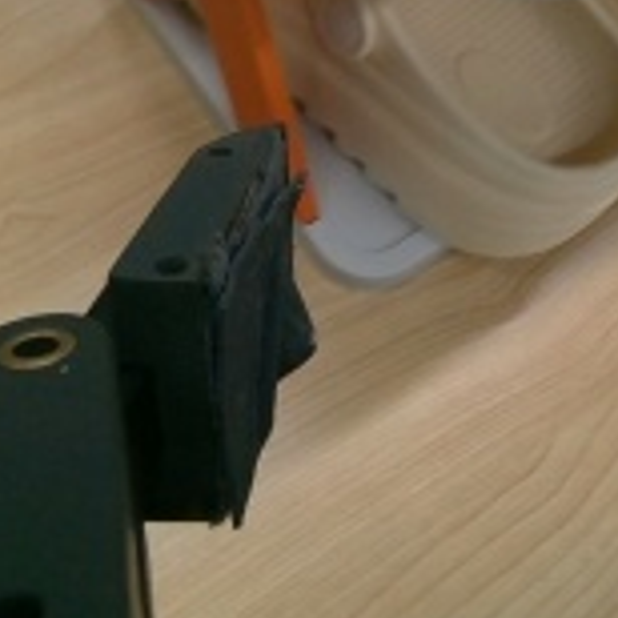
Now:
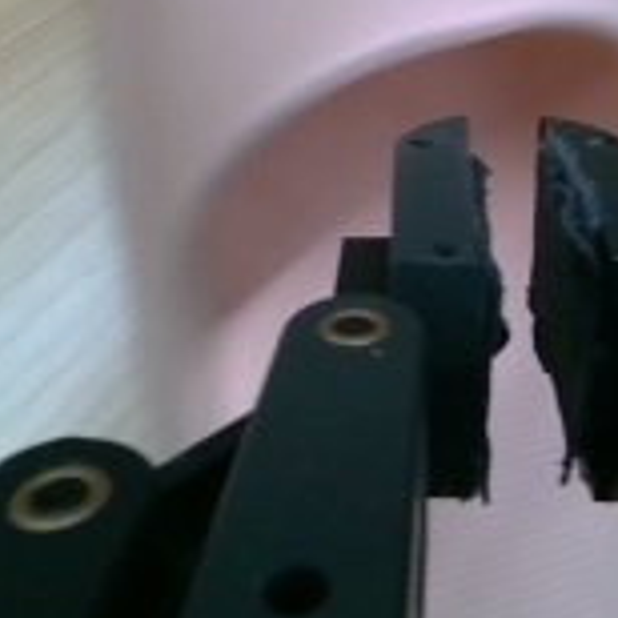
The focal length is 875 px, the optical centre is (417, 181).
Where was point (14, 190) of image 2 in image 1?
[497, 511]
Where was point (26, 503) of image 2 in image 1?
on the gripper
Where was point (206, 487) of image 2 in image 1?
on the gripper
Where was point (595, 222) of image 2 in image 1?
on the gripper
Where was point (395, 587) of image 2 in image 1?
on the gripper
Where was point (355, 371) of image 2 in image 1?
on the gripper
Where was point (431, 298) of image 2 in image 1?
on the gripper
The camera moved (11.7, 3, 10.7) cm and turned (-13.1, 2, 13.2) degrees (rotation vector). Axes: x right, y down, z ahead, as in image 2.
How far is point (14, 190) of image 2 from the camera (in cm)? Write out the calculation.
In image 1: (497, 511)
Lens distortion: small
With the camera's turn undone = (497, 511) rotated by (13.1, -2, -13.2) degrees = (510, 277)
Parallax in x = 510 − 14 = 496 px
Pixels from centre = 510 − 417 = 93 px
Depth = (focal length × move right − pixels from centre × move ahead) ÷ parallax = (875 × 11.7 − 93 × 10.7) ÷ 496 = (10237.5 − 995.1) ÷ 496 = 9242.4 ÷ 496 = 18.6 cm
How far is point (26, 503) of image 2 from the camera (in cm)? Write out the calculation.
In image 1: it moves with the camera, so can't triangulate
Estimated depth ≈ 5.8 cm
